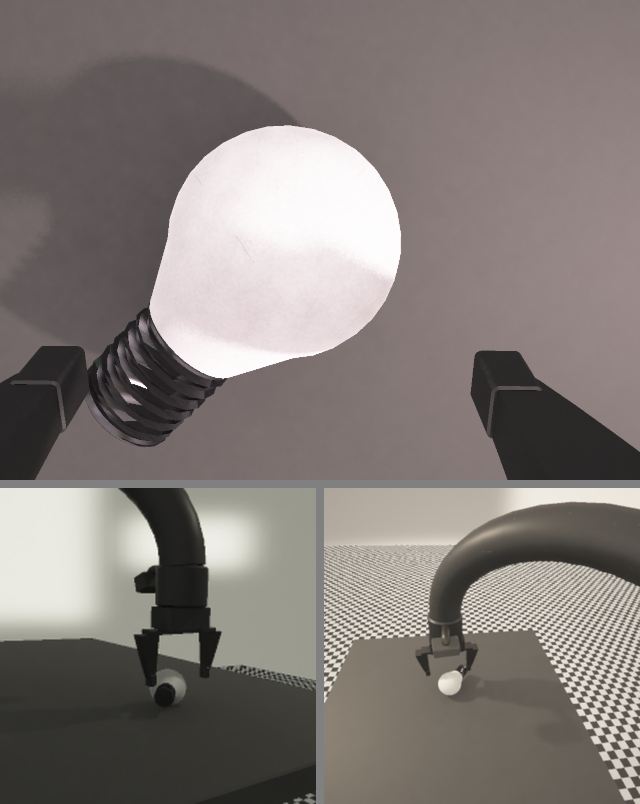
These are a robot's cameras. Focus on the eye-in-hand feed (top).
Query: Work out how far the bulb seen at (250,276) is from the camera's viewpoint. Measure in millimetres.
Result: 113 mm.
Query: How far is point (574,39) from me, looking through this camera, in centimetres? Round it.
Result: 15 cm.
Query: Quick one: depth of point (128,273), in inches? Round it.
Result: 7 in.
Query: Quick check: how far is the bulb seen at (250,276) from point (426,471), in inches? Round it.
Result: 4 in.
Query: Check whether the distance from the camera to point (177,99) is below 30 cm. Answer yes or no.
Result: Yes.
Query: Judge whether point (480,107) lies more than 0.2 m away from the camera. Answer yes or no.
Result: No.
